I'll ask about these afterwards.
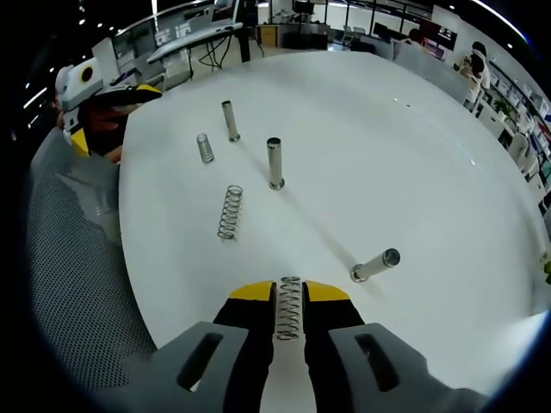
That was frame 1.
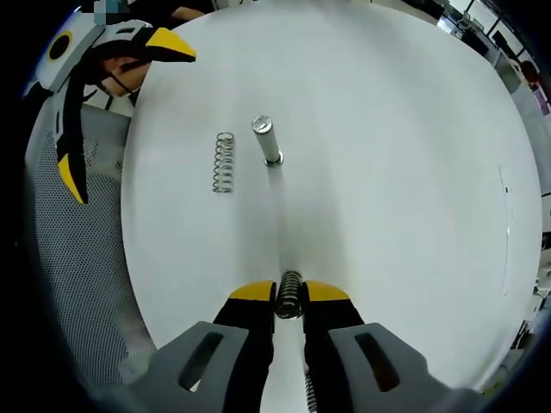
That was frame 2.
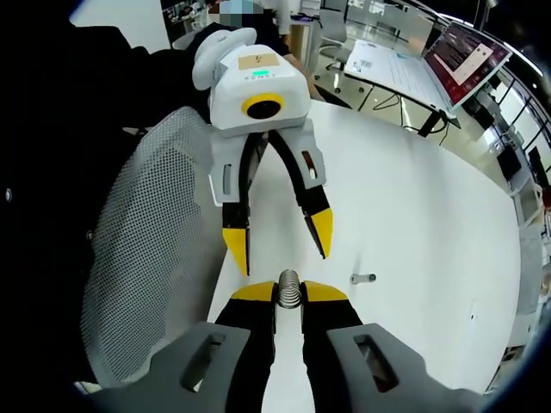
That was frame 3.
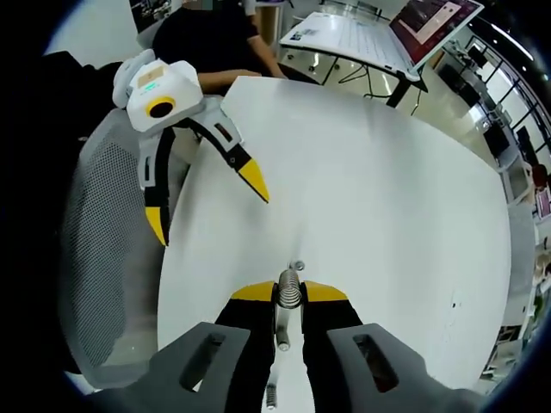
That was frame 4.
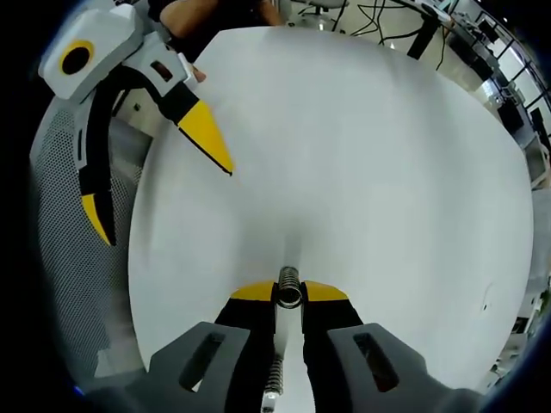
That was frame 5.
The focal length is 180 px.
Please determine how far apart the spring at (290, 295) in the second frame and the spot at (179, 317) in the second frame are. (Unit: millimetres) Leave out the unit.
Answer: 133
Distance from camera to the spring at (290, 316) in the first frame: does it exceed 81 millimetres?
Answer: Yep
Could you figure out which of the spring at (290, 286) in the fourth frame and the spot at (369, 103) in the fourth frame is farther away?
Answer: spot at (369, 103) in the fourth frame
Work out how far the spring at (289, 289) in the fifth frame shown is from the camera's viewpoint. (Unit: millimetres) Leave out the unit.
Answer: 104
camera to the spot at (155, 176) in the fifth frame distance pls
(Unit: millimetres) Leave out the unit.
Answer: 178
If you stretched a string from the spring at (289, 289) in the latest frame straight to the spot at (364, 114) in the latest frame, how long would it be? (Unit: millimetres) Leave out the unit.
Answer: 203
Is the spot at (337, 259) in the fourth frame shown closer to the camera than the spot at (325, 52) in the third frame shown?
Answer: Yep
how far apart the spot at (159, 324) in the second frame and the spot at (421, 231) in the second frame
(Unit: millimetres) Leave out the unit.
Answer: 292
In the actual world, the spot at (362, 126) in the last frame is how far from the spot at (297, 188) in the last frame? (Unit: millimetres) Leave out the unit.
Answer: 107
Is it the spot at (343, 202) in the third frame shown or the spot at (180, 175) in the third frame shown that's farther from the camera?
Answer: spot at (343, 202) in the third frame shown
